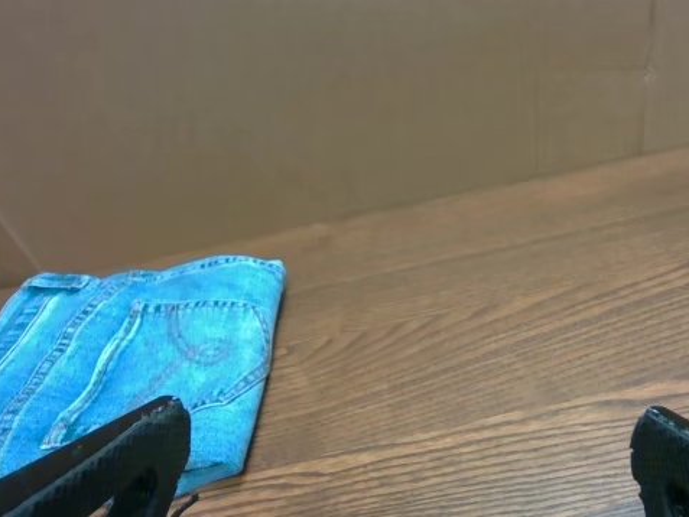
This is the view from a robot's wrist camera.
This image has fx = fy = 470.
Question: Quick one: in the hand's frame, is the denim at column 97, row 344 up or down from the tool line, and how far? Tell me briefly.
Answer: It's 15.3 centimeters down in the gripper's frame.

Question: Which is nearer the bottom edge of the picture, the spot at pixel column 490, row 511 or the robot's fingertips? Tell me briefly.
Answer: The spot at pixel column 490, row 511 is closer to the bottom edge than the robot's fingertips.

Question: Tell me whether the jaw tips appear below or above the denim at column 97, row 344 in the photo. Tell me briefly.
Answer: In the photo, the jaw tips are below the denim at column 97, row 344.

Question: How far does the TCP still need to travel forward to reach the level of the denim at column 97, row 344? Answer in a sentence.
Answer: The along-axis distance from the fingertips to the denim at column 97, row 344 works out to 23.1 centimeters.

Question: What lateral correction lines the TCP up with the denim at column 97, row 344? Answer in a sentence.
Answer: Relative to the jaws, the side-to-side position of the denim at column 97, row 344 is 25.3 centimeters left.

